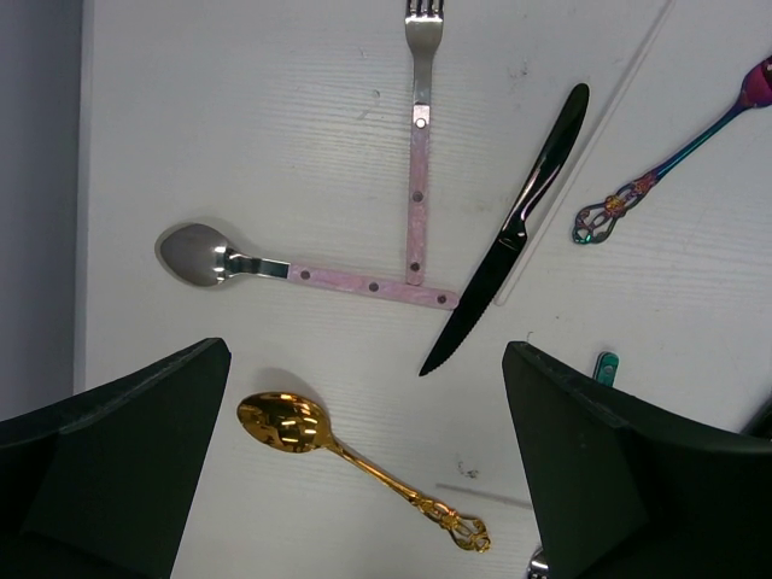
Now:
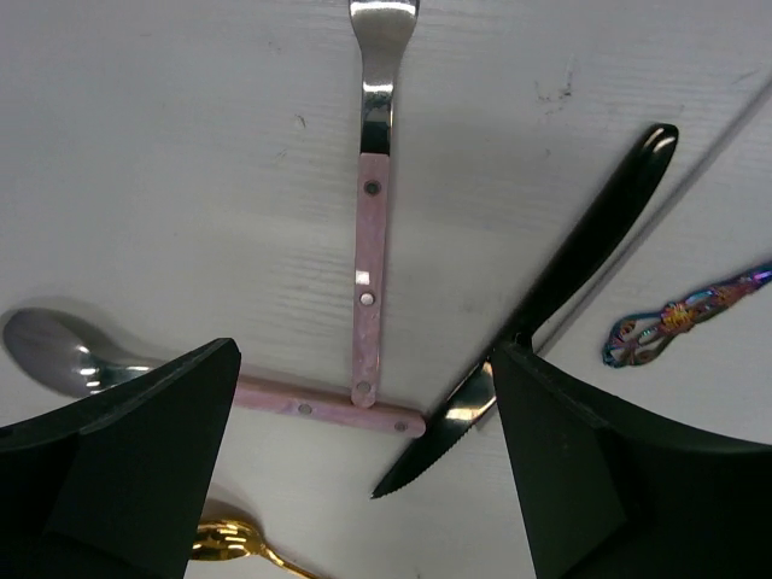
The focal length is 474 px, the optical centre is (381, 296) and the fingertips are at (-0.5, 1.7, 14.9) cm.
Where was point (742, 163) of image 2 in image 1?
[629, 106]
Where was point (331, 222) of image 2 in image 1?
[393, 154]
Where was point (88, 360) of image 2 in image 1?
[222, 259]
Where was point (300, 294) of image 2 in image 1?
[372, 203]
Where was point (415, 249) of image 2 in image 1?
[445, 171]
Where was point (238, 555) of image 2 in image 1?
[310, 447]
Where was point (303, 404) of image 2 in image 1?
[372, 282]
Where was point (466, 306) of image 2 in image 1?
[480, 207]
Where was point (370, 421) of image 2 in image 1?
[420, 295]
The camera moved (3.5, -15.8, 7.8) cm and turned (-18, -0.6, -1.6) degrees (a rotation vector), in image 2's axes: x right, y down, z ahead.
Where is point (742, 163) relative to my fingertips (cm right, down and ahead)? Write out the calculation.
In image 1: (629, 106)
Lens distortion: small
Corrected for the turn = (629, 106) rotated by (18, 0.6, 1.6) degrees = (696, -92)
Shift in y = -92 − 163 = -255 px
Pixels from centre = -92 − 296 = -388 px
Depth = (focal length × move down − pixels from centre × move ahead) ÷ shift = (474 × (-15.8) − (-388) × 7.8) ÷ (-255) = (-7489.2 − (-3026.4)) ÷ (-255) = -4462.8 ÷ (-255) = 17.5 cm
Right of the camera ≈ 13.6 cm
Down from the camera ≈ -5.0 cm
Offset = (right, down, depth) − fingertips = (13.6, -5.0, 17.5) − (-0.5, 1.7, 14.9) = (14.1, -6.7, 2.6) cm
Between the fingers? no
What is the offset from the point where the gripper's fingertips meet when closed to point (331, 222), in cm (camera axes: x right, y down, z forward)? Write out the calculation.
In image 1: (393, 154)
Lens distortion: small
Corrected for the turn = (393, 154) rotated by (18, 0.6, 1.6) degrees = (407, -31)
Shift in y = -31 − 222 = -253 px
Pixels from centre = -31 − 296 = -327 px
Depth = (focal length × move down − pixels from centre × move ahead) ÷ shift = (474 × (-15.8) − (-327) × 7.8) ÷ (-253) = (-7489.2 − (-2550.6)) ÷ (-253) = -4938.6 ÷ (-253) = 19.5 cm
Right of the camera = (x − centre x) × depth ÷ focal length = (331 − 381) × 19.5 ÷ 474 = -2.1 cm
Down from the camera = (y − centre y) × depth ÷ focal length = (222 − 296) × 19.5 ÷ 474 = -3.0 cm
Offset = (right, down, depth) − fingertips = (-2.1, -3.0, 19.5) − (-0.5, 1.7, 14.9) = (-1.6, -4.7, 4.6) cm
Between the fingers? no
